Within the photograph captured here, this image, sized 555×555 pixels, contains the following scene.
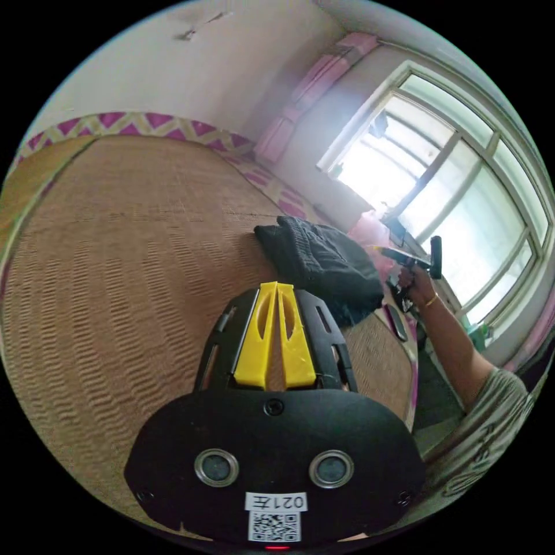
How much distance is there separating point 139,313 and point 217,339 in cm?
19.8

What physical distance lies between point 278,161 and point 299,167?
0.228 meters

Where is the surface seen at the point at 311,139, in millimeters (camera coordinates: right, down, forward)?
(276, -1250, 1090)

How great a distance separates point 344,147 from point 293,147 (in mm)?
455

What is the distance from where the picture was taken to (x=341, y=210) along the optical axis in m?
1.211

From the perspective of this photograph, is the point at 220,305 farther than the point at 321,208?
No

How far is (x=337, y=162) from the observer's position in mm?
1104

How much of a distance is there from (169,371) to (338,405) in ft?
0.689

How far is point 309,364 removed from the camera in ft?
0.219

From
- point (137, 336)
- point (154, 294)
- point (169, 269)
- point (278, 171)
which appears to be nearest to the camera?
point (137, 336)

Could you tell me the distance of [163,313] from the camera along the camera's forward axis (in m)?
0.203

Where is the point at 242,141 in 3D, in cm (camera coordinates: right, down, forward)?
(-35.9, -134.6, 119.6)

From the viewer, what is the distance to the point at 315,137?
1.071 meters

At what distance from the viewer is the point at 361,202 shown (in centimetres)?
112.7

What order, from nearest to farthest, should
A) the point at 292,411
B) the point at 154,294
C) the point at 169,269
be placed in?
the point at 292,411
the point at 154,294
the point at 169,269

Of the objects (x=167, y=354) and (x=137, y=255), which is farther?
(x=137, y=255)

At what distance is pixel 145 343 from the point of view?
0.163 m

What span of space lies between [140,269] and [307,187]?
1419 millimetres

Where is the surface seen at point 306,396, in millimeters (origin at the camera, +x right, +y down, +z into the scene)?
(9, 40, 49)

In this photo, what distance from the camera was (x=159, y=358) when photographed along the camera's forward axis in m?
0.164

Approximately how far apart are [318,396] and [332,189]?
4.818ft

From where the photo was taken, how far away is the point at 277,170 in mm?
1352

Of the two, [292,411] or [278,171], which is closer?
[292,411]
